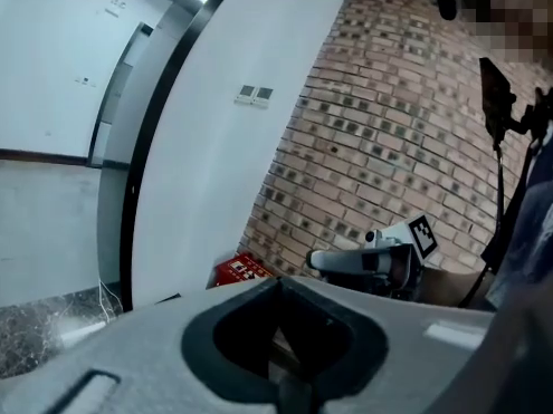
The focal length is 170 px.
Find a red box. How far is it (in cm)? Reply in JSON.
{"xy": [245, 269], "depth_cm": 74.8}
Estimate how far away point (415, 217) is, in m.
0.196
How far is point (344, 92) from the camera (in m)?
0.693
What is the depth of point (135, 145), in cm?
41.5
